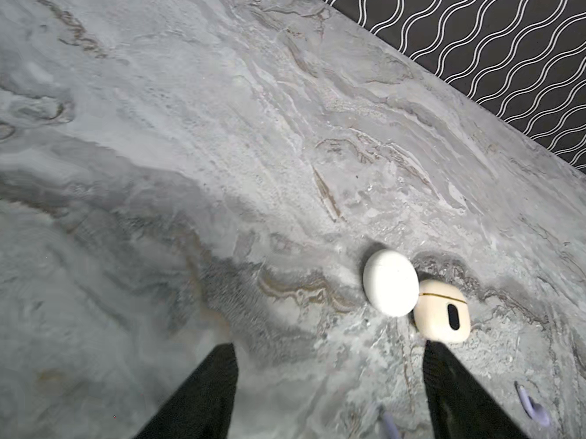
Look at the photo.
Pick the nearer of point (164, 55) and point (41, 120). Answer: point (41, 120)
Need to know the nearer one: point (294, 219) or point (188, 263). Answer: point (188, 263)
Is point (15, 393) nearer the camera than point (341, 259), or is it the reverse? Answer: point (15, 393)
